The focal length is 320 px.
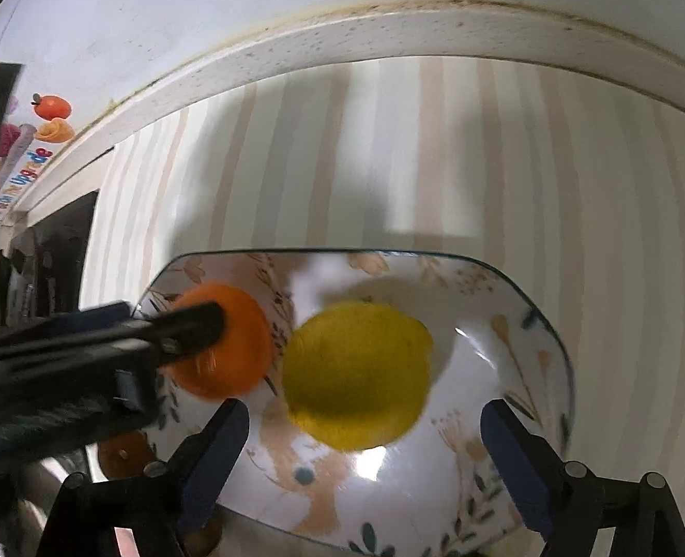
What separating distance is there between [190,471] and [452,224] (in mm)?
159

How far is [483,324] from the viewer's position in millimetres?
137

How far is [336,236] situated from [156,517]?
0.160 metres

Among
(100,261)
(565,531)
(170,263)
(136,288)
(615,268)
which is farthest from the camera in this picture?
(100,261)

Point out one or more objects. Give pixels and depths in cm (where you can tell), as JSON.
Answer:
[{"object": "lemon", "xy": [358, 375], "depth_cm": 10.5}, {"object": "dish", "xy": [547, 326], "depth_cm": 11.4}, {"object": "striped cloth", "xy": [624, 274], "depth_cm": 12.5}, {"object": "white ledge", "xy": [417, 31]}, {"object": "orange", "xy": [231, 349], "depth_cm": 14.1}]

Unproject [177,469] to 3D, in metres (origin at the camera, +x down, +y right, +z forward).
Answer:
(0.048, -0.045, 0.065)

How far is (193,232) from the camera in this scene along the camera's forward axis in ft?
0.729

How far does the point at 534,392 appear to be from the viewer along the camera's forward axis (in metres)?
0.119

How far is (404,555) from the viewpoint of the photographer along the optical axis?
0.379 ft

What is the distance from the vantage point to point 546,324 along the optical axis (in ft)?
0.373

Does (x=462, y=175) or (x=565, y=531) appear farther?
(x=462, y=175)

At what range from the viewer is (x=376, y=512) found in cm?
14.0

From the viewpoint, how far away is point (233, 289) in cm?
15.4

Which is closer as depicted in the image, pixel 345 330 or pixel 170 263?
pixel 345 330

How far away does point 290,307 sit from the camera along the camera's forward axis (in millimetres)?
175

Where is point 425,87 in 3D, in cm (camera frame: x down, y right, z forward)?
(-12.8, 5.2, 17.9)

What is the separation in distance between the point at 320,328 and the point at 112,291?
0.260 meters

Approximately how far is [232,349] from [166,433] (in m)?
0.118
